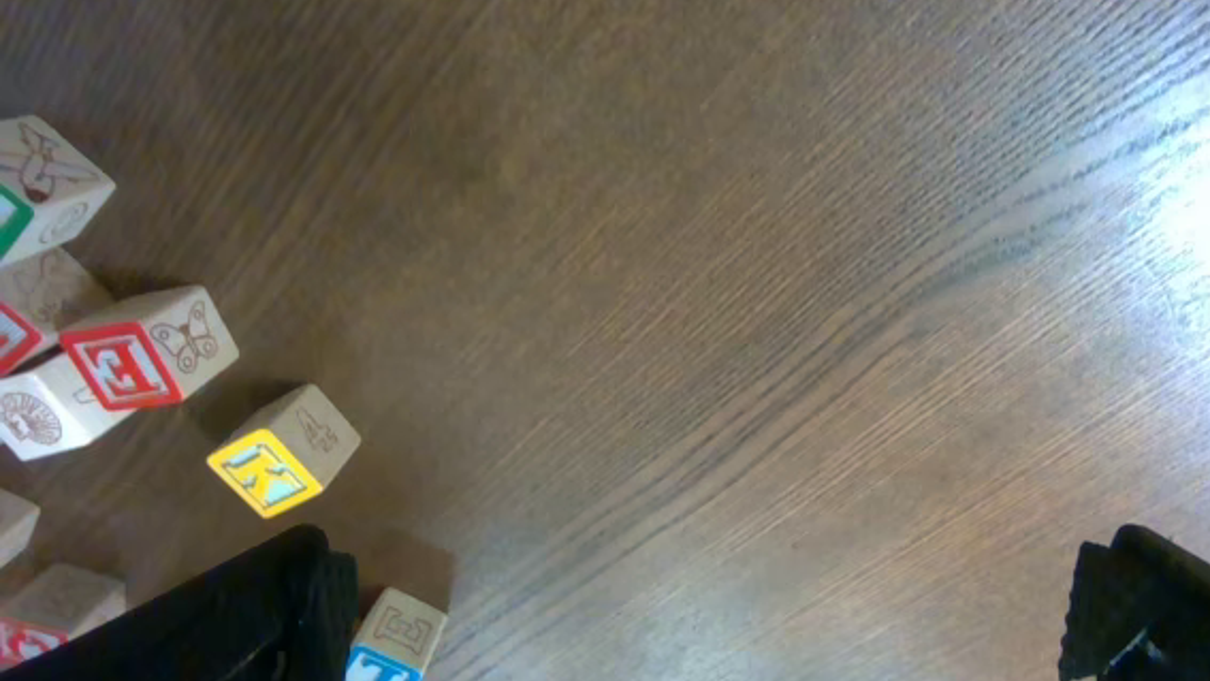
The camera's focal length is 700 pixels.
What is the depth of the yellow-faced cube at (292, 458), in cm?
24.3
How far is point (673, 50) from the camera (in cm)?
20.1
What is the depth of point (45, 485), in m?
0.29
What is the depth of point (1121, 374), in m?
0.24
